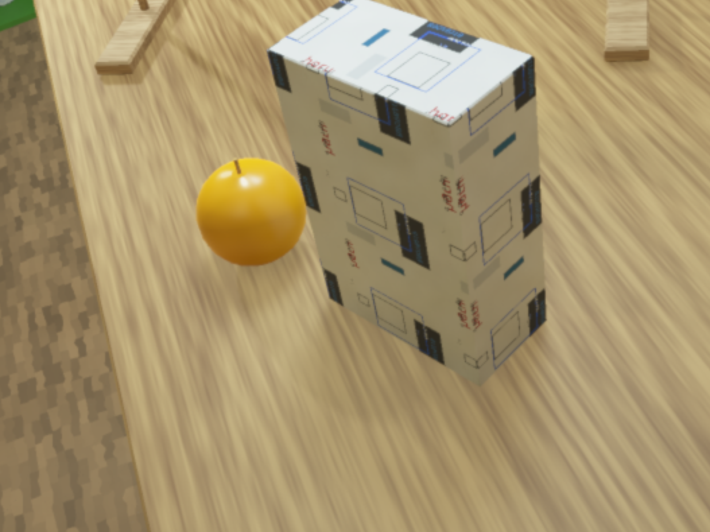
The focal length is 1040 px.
[request] The spot at column 108, row 2 vs the box located at column 419, row 178: is the first one nearer the camera? (yes/no)
[reply] No.
[request] Measure how far the box located at column 419, row 178 and the spot at column 108, row 2 are from each other. (Unit: centimetres)
[reply] 54.5 cm.
[request] I want to know how far the spot at column 458, row 11 is from the camera. (Unit: centimetres)
[reply] 80.2 cm.
[request] The spot at column 527, row 117 or the spot at column 227, row 146, farther from camera?
[reply] The spot at column 227, row 146.
[request] the depth at the spot at column 500, row 225? (Unit: centimetres)
[reply] 48.1 cm.
